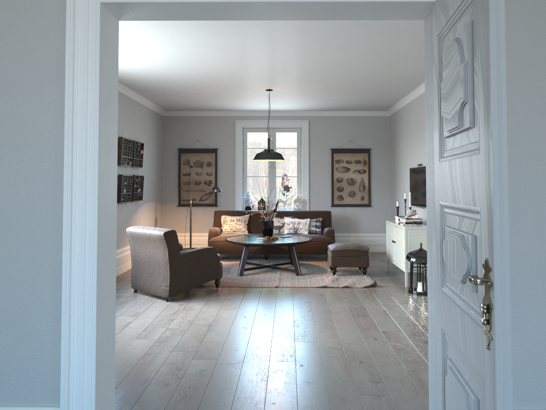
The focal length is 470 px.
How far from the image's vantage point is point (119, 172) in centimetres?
694

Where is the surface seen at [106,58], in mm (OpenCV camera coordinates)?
(-731, -629, 2076)

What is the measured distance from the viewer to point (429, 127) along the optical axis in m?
2.12

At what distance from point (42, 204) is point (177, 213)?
7325 millimetres

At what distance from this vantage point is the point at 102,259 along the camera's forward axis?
2.08 metres

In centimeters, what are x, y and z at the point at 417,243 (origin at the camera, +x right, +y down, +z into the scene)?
(184, 52, 600)

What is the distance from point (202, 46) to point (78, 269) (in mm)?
3427

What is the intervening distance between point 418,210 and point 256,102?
3.27 m

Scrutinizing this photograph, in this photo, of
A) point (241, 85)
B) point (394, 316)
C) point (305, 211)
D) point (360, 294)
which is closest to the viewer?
point (394, 316)

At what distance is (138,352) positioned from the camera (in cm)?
372

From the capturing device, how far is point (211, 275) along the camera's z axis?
570 centimetres

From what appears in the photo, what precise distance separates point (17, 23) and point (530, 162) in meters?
2.25

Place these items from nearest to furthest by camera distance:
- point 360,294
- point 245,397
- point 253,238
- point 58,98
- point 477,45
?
1. point 477,45
2. point 58,98
3. point 245,397
4. point 360,294
5. point 253,238

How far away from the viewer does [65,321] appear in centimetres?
200

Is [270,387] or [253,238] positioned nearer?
[270,387]

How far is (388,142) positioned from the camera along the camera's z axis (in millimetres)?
9131

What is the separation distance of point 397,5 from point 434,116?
496mm

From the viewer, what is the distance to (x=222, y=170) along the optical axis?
364 inches

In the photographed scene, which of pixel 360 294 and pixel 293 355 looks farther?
pixel 360 294

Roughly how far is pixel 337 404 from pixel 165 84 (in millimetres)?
5234

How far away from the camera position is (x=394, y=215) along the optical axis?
350 inches

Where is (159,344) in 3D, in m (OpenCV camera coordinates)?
(-0.94, 1.17, 3.91)

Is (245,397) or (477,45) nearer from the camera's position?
(477,45)
